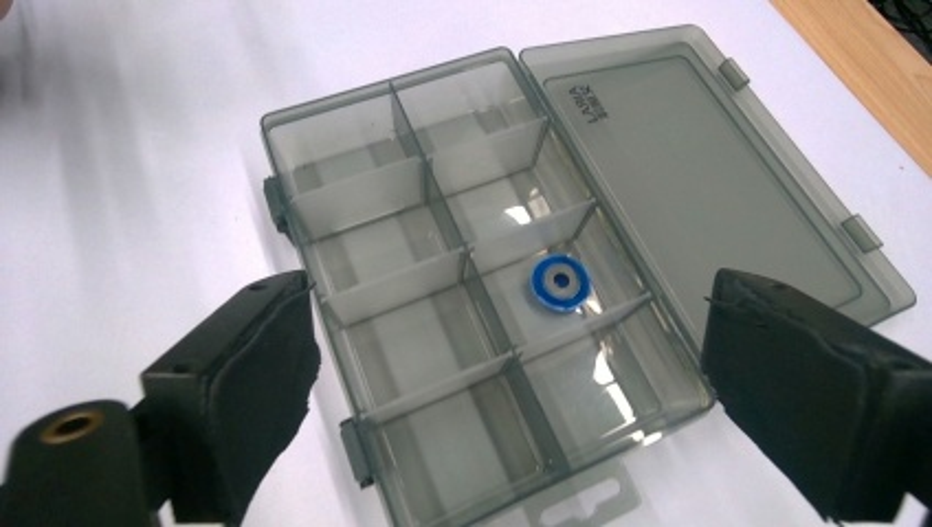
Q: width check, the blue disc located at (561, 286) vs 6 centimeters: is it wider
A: No.
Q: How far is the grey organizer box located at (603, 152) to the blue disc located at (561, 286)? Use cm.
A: Around 8.5 centimeters.
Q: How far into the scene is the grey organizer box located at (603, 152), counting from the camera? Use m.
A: Around 0.266 meters.
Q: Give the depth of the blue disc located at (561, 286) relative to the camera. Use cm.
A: Around 23.6 centimeters.
